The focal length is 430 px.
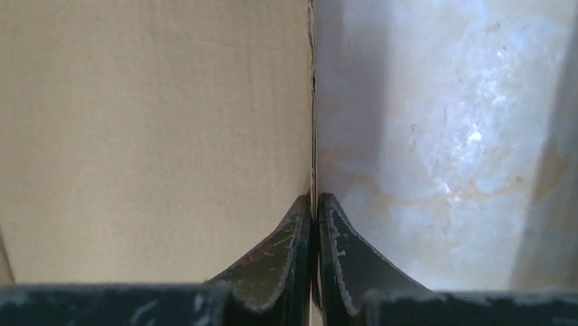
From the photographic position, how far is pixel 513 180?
135 millimetres

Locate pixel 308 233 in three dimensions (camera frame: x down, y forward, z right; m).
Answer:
(0.017, 0.105, 0.005)

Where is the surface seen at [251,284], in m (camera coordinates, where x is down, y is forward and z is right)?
(0.021, 0.075, -0.006)

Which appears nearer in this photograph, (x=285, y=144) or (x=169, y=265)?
(x=285, y=144)

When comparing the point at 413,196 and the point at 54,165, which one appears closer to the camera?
the point at 413,196

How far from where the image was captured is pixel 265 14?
13.2 cm

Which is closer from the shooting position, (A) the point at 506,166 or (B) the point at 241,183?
(A) the point at 506,166

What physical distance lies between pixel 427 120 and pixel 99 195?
0.122 m

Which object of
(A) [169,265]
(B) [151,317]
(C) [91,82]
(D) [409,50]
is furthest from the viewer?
(A) [169,265]

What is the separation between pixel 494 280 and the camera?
0.150 meters

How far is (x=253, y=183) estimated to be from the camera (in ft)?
0.504

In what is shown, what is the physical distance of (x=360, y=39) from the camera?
12.9 centimetres

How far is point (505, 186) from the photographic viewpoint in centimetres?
13.7

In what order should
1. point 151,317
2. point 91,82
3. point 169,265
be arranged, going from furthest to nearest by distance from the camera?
point 169,265 → point 91,82 → point 151,317

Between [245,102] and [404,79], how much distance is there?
52 millimetres

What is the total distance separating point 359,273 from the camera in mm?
80

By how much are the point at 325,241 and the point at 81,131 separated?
104mm

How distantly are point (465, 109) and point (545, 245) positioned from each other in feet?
0.187

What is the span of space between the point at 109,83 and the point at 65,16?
25mm

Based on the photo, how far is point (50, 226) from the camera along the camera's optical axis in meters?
0.178

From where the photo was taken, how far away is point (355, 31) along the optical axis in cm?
12.9

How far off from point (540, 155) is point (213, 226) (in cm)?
11.6

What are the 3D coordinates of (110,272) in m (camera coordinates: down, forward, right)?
(0.044, 0.180, -0.071)
